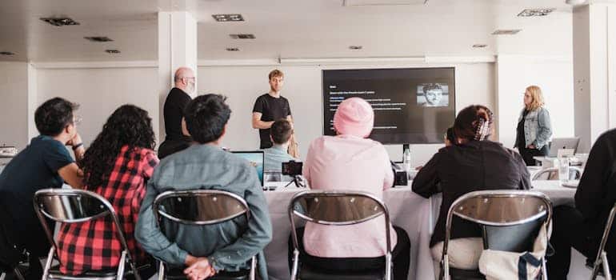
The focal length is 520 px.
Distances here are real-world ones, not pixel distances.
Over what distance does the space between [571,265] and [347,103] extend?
145 cm

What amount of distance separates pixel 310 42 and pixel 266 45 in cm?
69

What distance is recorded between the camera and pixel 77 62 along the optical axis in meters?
9.80

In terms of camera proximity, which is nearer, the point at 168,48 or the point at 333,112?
the point at 168,48

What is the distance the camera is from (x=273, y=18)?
245 inches

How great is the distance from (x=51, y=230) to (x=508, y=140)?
8515 millimetres

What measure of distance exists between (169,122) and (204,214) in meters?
3.13

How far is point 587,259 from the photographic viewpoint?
7.55ft

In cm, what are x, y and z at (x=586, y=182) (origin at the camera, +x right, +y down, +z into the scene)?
(119, 18, 221)

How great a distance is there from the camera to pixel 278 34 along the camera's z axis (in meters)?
7.21

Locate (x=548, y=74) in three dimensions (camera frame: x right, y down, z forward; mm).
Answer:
(4473, -1213, 9602)

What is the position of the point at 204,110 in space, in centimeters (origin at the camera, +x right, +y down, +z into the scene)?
(-41, -11, 203)

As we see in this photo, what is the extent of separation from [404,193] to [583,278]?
3.53ft

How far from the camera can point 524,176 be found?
222 centimetres

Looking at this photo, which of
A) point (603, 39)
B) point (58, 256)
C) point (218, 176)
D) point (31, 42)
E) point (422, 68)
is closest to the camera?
point (218, 176)

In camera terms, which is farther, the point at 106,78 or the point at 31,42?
the point at 106,78

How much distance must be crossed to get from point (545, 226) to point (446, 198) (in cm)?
40

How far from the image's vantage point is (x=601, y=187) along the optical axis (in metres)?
2.18

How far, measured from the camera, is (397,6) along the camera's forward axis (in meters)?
5.65

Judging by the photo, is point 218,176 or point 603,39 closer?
point 218,176

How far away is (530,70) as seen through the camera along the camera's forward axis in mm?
9484

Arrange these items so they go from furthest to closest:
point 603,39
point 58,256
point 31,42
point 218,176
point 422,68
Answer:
point 422,68 > point 31,42 > point 603,39 > point 58,256 > point 218,176

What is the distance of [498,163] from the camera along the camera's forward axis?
2.15 m
